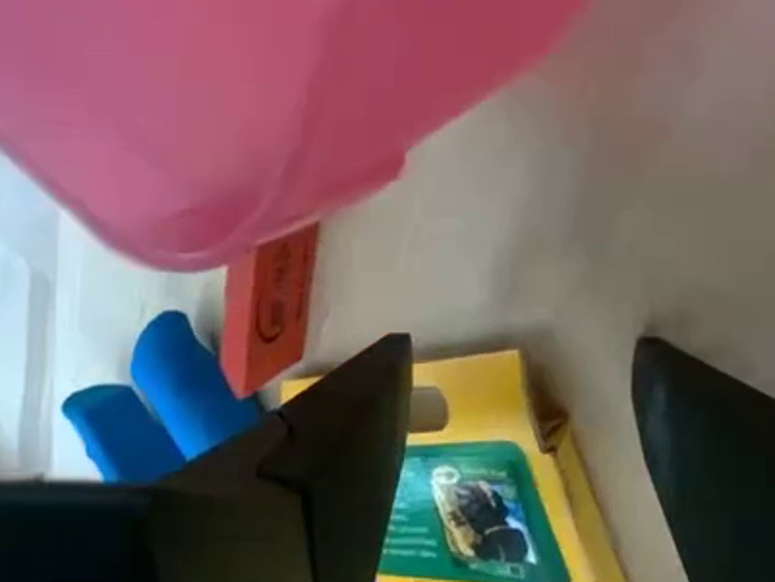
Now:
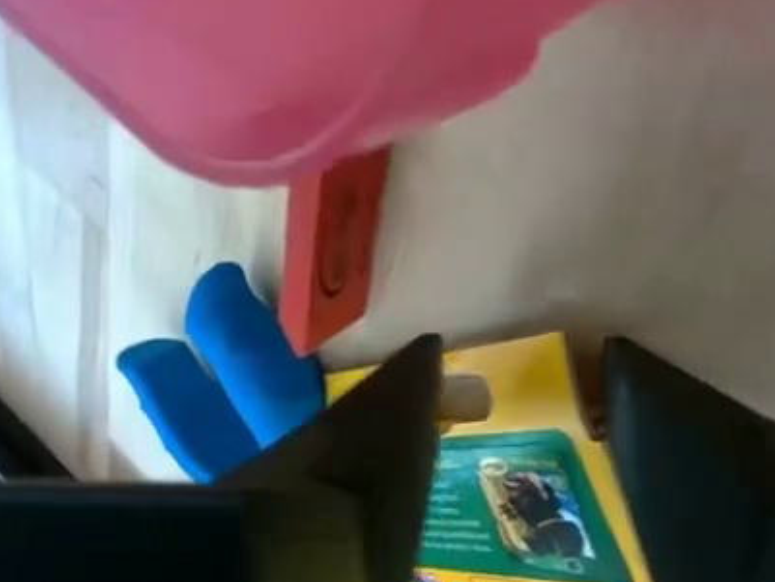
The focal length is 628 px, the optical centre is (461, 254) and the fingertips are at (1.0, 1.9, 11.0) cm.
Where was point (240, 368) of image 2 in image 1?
[184, 410]
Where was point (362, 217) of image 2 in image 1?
[297, 270]
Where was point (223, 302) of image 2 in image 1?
[168, 348]
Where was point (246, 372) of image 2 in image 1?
[189, 413]
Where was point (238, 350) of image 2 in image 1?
[182, 393]
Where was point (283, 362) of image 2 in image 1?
[224, 404]
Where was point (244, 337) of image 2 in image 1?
[188, 380]
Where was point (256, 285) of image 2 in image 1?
[200, 332]
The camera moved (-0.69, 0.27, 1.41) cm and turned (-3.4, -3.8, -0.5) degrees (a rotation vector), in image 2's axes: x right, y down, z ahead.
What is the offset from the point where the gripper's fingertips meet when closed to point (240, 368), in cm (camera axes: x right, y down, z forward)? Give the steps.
Same point in image 1: (184, 410)
Lens distortion: small
With the camera's turn undone = (184, 410) rotated by (3.4, 3.8, 0.5) degrees = (234, 365)
Parallax in x = 234 − 240 = -6 px, too small to triangulate
Estimated depth ≈ 14.0 cm
Right of the camera = (x − centre x) × depth ÷ focal length = (240 − 461) × 14.0 ÷ 628 = -4.9 cm
Down from the camera = (y − centre y) × depth ÷ focal length = (368 − 254) × 14.0 ÷ 628 = 2.5 cm
Offset = (right, down, depth) − fingertips = (-4.9, 2.5, 14.0) − (1.0, 1.9, 11.0) = (-5.9, 0.6, 3.0) cm
If I closed now, would that point be between the fingertips? no
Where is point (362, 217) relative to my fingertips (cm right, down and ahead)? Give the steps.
Same point in image 1: (297, 270)
Lens distortion: small
With the camera's turn undone = (297, 270) rotated by (3.4, 3.8, 0.5) degrees = (341, 232)
Parallax in x = 341 − 362 = -21 px
Pixels from centre = 341 − 461 = -120 px
Depth = (focal length × move right − pixels from centre × move ahead) ÷ parallax = (628 × (-0.69) − (-120) × 1.41) ÷ (-21) = (-433.32 − (-169.2)) ÷ (-21) = -264.12 ÷ (-21) = 12.6 cm
Right of the camera = (x − centre x) × depth ÷ focal length = (362 − 461) × 12.6 ÷ 628 = -2.0 cm
Down from the camera = (y − centre y) × depth ÷ focal length = (217 − 254) × 12.6 ÷ 628 = -0.7 cm
Offset = (right, down, depth) − fingertips = (-2.0, -0.7, 12.6) − (1.0, 1.9, 11.0) = (-3.0, -2.6, 1.6) cm
If I closed now, would that point be between the fingertips? no
